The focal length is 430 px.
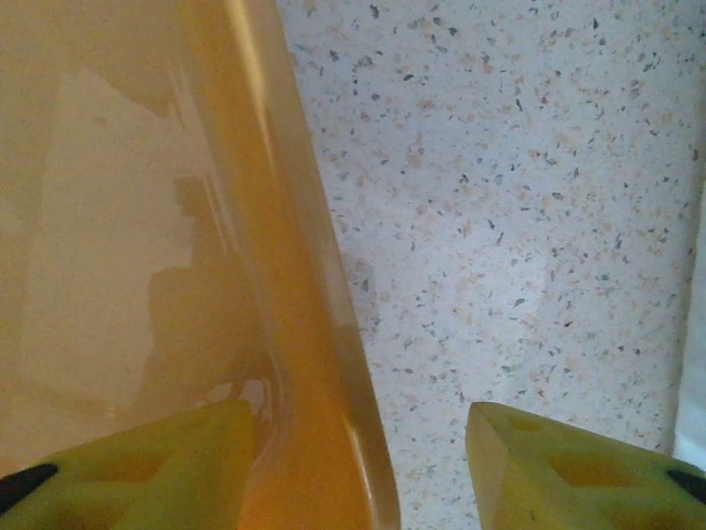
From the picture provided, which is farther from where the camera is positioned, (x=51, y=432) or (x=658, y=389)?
(x=658, y=389)

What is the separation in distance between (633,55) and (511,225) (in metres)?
0.072

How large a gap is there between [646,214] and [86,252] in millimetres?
182

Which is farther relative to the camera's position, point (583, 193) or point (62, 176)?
point (583, 193)

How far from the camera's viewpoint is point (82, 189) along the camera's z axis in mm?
103

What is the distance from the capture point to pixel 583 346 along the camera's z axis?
0.535ft

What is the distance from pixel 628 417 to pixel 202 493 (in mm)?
169

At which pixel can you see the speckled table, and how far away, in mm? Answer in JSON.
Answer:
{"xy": [495, 222], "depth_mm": 144}

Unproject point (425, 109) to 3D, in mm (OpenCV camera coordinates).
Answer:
(22, -48, 133)

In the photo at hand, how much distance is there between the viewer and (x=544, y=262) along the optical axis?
0.492ft

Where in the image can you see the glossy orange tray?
(298, 276)

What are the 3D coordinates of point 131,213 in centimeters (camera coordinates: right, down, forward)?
(-5.5, -1.3, 10.6)

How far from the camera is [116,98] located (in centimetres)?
10.1

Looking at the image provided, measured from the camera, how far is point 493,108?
0.137 m

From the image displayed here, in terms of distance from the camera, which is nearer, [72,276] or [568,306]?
[72,276]

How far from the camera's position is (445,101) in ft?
0.438

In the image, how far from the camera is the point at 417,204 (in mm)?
137

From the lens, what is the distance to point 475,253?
0.144 metres

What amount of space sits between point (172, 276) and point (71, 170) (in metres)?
0.034
